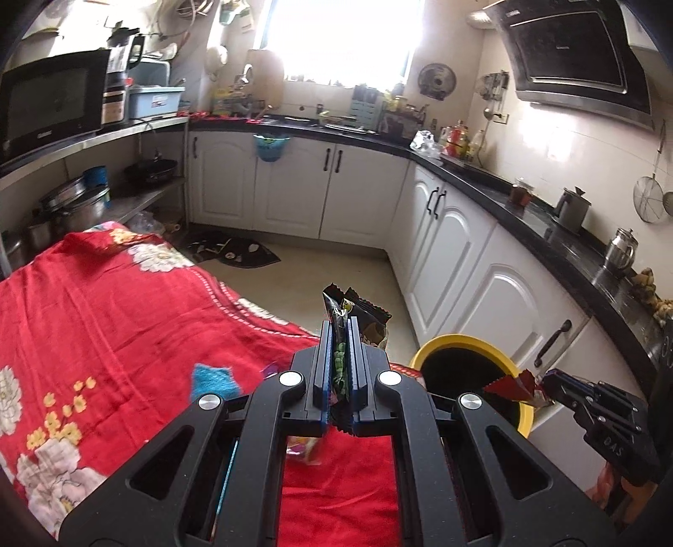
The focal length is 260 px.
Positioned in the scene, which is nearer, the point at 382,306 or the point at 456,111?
the point at 382,306

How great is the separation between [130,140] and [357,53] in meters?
1.636

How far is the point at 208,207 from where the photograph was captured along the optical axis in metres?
1.406

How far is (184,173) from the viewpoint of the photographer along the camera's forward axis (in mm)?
1234

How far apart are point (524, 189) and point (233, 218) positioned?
148.3 centimetres

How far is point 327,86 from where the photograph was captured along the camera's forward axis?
4.927ft

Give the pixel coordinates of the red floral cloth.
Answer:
[105,303]

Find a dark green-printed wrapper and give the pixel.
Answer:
(358, 314)

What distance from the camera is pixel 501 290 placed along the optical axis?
0.571 metres

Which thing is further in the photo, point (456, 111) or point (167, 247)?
point (456, 111)

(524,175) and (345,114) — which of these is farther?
(345,114)

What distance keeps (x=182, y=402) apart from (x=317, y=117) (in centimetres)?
183.8

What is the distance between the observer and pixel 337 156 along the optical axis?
1281 mm

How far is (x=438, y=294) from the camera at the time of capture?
0.914m

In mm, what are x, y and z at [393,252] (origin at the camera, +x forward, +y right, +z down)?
(1461, 326, -91)

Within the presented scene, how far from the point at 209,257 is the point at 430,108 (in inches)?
70.91

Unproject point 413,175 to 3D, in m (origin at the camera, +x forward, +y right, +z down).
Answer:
(1.255, 0.401, -0.483)

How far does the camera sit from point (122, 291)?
30.1cm

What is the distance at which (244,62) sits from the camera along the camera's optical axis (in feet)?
4.300
